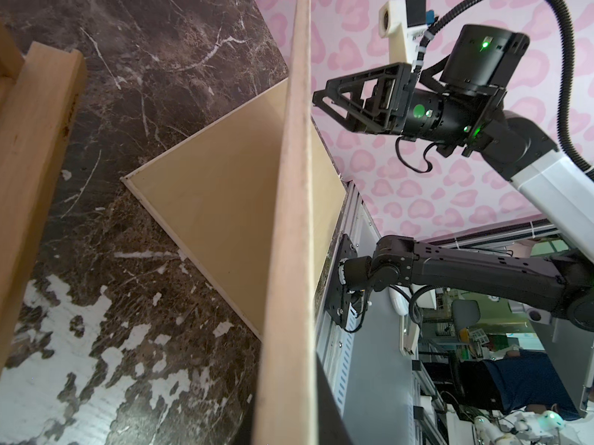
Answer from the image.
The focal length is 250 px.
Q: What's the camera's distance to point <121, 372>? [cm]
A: 19.3 centimeters, roughly.
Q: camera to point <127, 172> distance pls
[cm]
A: 23.2 centimeters or so.
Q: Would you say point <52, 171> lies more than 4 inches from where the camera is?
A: yep
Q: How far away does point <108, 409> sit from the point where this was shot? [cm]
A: Its depth is about 18.1 centimeters.
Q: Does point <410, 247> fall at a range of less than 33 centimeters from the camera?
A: nope
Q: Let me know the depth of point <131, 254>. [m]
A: The camera is 0.218 meters from point <131, 254>.
